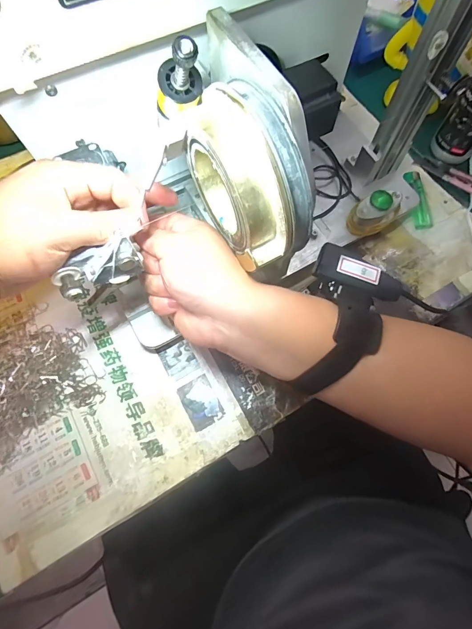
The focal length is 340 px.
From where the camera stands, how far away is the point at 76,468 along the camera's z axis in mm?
320

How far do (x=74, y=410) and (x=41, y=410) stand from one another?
0.097ft

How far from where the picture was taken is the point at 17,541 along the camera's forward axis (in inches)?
11.91

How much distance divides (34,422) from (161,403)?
11.5 cm

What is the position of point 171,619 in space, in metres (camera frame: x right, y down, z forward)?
(-0.077, 0.371, 0.445)

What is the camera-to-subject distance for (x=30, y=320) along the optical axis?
365 mm

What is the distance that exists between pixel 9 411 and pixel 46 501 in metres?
0.087

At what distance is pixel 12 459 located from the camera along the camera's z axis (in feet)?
1.060

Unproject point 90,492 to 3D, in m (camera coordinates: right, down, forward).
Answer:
(-0.125, 0.153, 0.313)

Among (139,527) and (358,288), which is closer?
(358,288)

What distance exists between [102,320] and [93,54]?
0.230 meters

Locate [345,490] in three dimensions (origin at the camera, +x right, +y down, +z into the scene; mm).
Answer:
(155, 246, 489)

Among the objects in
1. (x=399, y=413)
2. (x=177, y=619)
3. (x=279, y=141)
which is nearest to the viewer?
(x=279, y=141)

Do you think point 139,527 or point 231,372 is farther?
point 139,527

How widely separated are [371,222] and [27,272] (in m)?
0.313

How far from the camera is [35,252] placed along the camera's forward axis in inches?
8.32

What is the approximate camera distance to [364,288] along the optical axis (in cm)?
26.9

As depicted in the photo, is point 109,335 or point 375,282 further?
point 109,335

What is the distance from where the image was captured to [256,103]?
18.9cm

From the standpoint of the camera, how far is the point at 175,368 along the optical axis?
1.139 ft

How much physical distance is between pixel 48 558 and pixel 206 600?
0.260 metres

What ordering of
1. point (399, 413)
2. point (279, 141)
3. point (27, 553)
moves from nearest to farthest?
1. point (279, 141)
2. point (399, 413)
3. point (27, 553)

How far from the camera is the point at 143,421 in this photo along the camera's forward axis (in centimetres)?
33.3
